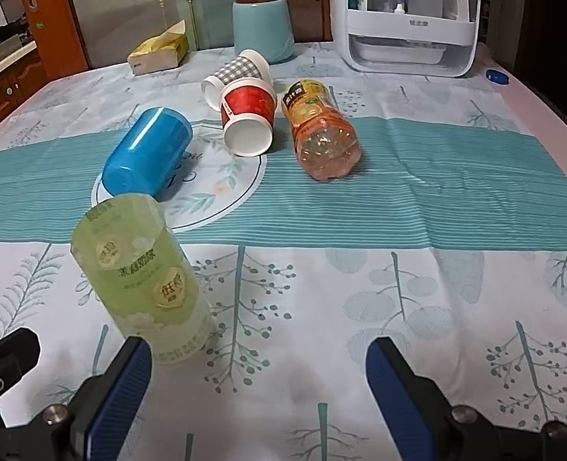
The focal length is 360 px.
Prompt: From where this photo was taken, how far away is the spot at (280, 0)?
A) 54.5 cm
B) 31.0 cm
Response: A

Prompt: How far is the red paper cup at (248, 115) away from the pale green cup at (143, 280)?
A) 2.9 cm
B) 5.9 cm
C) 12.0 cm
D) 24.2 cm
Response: D

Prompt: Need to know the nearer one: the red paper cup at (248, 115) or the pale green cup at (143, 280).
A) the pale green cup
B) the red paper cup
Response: A

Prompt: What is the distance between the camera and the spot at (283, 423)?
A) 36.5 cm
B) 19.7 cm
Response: B

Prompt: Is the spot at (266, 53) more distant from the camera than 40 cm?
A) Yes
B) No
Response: A

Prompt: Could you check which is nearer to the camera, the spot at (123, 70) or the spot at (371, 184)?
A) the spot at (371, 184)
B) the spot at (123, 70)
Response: A

